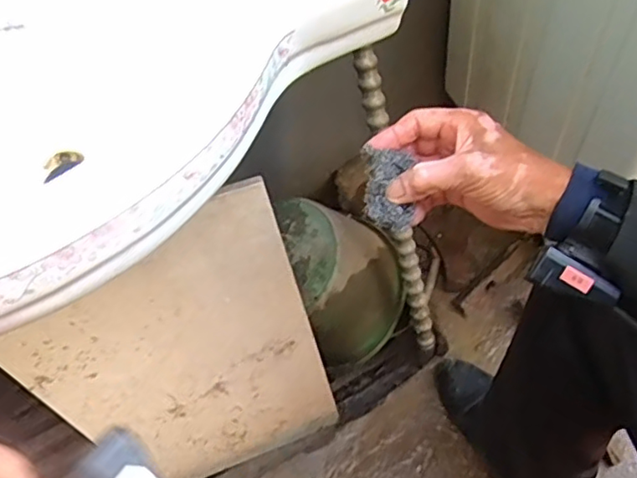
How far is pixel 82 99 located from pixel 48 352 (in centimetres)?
26.3

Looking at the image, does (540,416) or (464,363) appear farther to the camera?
(464,363)

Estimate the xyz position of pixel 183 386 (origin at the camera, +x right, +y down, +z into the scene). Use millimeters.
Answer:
(-163, 180, 789)

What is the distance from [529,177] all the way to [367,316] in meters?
0.60

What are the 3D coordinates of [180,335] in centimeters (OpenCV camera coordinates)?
(-15.0, 10.5, 70.1)

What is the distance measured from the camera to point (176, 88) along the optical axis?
59.7 cm

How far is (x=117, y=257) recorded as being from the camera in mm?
359

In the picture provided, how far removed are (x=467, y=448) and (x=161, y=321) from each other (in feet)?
1.73

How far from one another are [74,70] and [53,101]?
0.115 ft

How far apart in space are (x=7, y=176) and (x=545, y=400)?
1.890 ft

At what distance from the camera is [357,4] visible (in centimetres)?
43.1

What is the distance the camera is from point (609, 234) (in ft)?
1.40

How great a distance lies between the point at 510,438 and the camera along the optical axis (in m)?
0.73

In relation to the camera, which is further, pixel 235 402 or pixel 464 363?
pixel 464 363

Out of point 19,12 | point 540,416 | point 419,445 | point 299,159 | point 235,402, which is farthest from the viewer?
point 299,159

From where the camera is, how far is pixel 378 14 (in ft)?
1.45

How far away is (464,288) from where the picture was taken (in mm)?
1065

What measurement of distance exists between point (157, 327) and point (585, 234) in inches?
17.89

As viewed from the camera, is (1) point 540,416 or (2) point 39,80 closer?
(2) point 39,80

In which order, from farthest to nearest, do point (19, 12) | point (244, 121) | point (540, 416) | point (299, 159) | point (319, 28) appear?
point (299, 159)
point (540, 416)
point (19, 12)
point (319, 28)
point (244, 121)

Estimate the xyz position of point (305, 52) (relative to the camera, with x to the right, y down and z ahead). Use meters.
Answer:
(-0.009, -0.140, 0.442)

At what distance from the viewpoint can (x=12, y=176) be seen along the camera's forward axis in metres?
0.59

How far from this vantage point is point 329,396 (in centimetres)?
96.4
